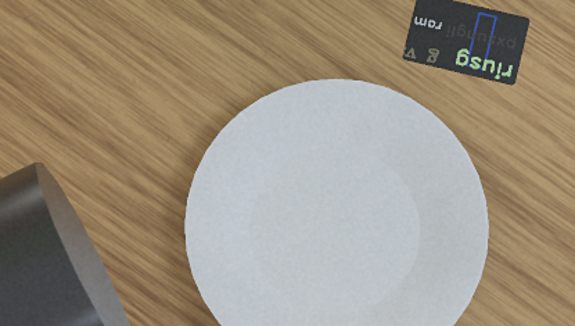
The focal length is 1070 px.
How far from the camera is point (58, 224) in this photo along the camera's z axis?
16.27 inches

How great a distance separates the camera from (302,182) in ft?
2.602

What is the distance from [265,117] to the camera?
78.9 centimetres

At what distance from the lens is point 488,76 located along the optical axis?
31.98 inches

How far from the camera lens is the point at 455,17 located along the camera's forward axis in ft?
2.698

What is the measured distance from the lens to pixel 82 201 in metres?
0.795

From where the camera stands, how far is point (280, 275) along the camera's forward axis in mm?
778

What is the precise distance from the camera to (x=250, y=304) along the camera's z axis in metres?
0.766
